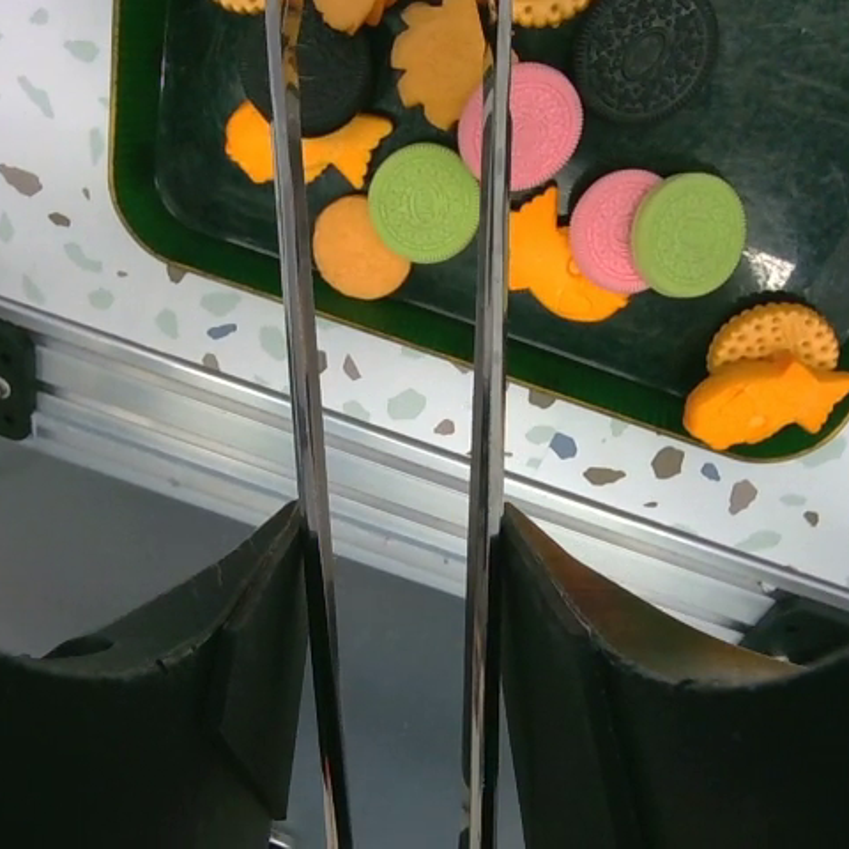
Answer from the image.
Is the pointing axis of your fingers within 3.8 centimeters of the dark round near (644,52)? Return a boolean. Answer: false
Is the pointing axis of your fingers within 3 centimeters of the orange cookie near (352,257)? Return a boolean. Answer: false
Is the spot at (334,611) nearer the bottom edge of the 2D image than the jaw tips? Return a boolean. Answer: True.
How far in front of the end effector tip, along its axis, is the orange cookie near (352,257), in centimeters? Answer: About 16.0 centimeters.
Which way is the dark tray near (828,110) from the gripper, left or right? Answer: Easy: right.
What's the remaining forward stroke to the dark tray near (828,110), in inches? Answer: I'd say 6.2 inches.
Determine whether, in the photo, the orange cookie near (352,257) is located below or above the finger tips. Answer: In the photo, the orange cookie near (352,257) is above the finger tips.
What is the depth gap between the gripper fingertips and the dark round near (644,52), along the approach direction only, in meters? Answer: Still 0.159 meters.
